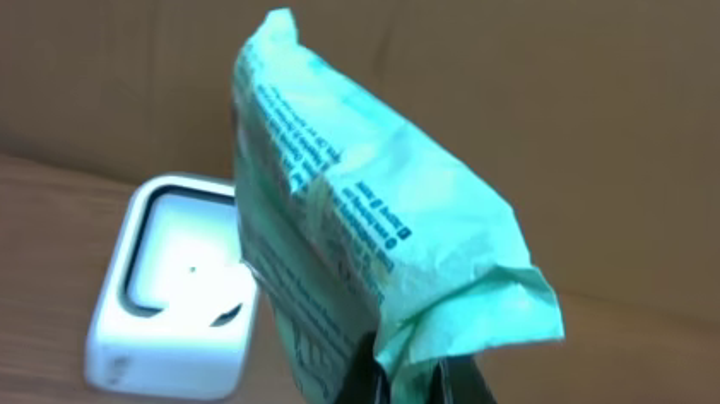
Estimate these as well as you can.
Q1. What's the span of the white scanner along its longest direction?
A1. roughly 14.6 cm

Q2. From this photo, how wide is the white scanner?
A2. roughly 9.2 cm

Q3. How far off is the pale green printed packet at pixel x=356, y=226 from the white scanner at pixel x=177, y=283?
A3. roughly 29.5 cm

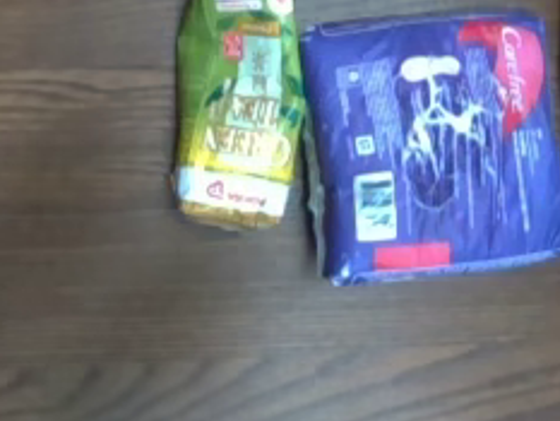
Q4. From this photo, how wide is the purple pack?
A4. roughly 12.3 cm

Q5. How far off is the purple pack at pixel x=445, y=143 from the green-yellow pouch at pixel x=239, y=92?
A5. roughly 10.5 cm

